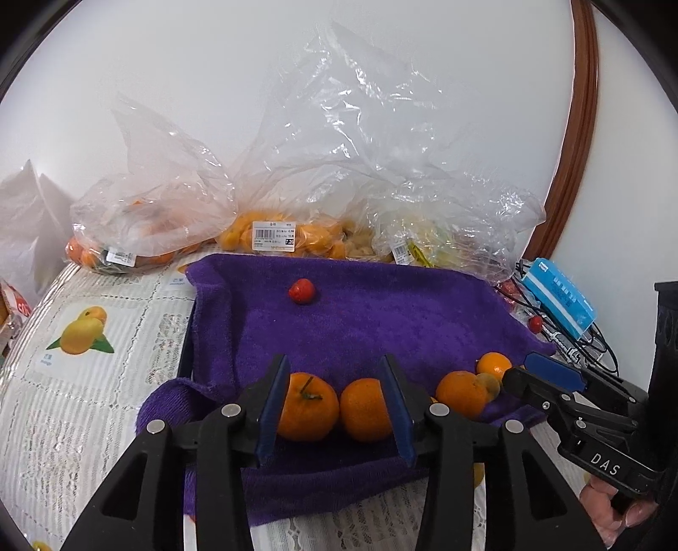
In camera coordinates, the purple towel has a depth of 25.1 cm.
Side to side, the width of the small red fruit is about 2.5 cm.
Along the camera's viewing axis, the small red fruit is 24.6 cm out.
